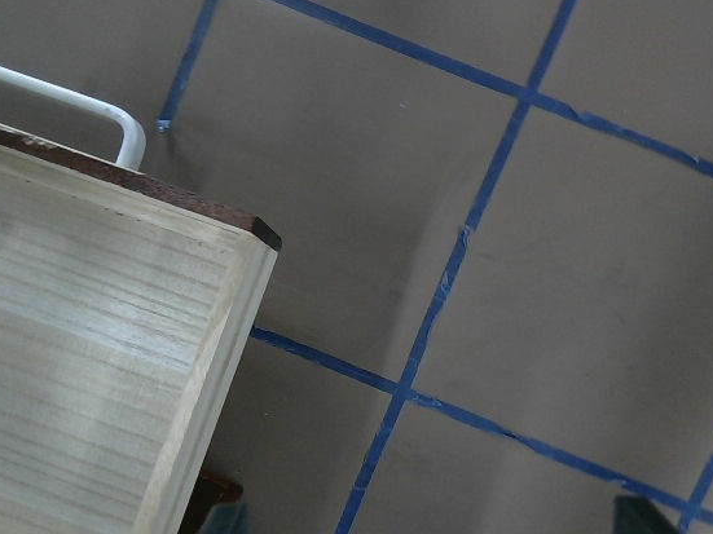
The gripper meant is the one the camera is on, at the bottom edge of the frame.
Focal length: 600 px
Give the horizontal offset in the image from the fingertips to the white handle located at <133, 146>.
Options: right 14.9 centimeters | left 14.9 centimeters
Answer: left 14.9 centimeters
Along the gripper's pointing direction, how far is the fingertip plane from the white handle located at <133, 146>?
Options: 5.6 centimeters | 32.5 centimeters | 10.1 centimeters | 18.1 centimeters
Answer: 18.1 centimeters
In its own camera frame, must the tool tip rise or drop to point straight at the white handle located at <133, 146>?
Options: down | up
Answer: up
